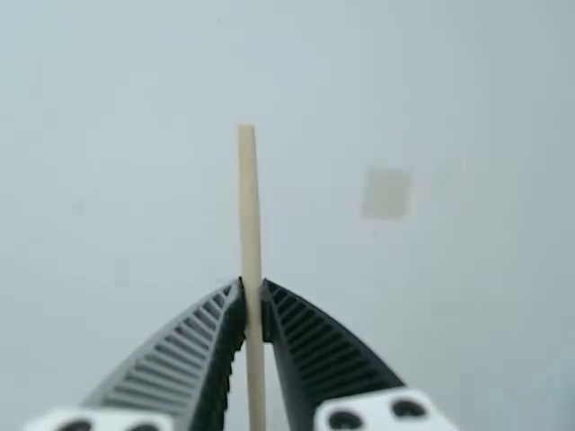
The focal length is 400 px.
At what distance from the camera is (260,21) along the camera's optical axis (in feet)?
1.16

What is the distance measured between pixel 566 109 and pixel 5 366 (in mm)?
613

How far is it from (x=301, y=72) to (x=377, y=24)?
7.9cm

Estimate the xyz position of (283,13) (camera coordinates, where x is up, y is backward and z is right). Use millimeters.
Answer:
(179, -354, -3)

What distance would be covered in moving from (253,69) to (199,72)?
4.7cm

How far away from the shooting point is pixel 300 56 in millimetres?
363

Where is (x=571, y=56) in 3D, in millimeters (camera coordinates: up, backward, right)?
(157, -387, 273)

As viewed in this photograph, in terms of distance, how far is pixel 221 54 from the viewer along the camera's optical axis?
1.169ft

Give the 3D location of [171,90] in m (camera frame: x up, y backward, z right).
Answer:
(0.114, -0.359, -0.102)

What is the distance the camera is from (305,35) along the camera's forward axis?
0.36 m

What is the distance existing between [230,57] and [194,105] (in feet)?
0.17

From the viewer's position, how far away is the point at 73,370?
413 mm

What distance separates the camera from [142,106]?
1.181 feet

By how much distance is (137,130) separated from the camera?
36.4 cm

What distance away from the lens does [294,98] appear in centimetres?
37.2

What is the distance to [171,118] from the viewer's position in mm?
365
